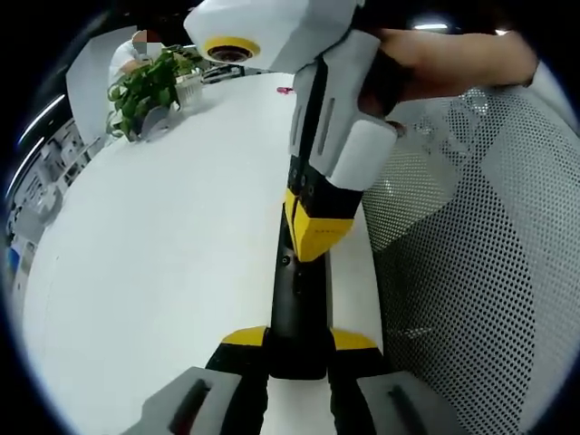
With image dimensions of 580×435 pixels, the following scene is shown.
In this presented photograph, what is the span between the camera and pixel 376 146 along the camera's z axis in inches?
2.46

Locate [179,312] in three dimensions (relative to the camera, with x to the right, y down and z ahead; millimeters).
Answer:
(-101, 66, 128)

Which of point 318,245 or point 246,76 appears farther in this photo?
point 246,76

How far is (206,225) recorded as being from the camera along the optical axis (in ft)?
0.598

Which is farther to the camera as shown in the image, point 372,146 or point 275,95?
point 275,95

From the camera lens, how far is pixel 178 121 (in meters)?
0.427

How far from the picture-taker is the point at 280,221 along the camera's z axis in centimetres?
18.3

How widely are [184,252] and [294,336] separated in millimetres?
132

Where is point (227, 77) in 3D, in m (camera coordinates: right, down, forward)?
(-0.715, -1.511, 1.300)

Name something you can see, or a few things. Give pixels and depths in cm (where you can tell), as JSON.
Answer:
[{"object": "white table", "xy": [163, 236], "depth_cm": 17.4}, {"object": "potted green plant", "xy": [146, 85]}, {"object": "white mesh chair", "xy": [480, 253]}, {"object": "long black remote control", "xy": [293, 281], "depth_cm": 13.3}]

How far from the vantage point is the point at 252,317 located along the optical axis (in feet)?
0.427

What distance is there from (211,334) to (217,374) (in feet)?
0.253

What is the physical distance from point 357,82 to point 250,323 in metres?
0.153

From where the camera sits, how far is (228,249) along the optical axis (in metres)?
0.165

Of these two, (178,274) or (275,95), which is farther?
(275,95)

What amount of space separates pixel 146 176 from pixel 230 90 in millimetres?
679

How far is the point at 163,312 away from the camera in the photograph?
0.126 meters

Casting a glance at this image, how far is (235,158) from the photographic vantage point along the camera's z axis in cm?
25.8
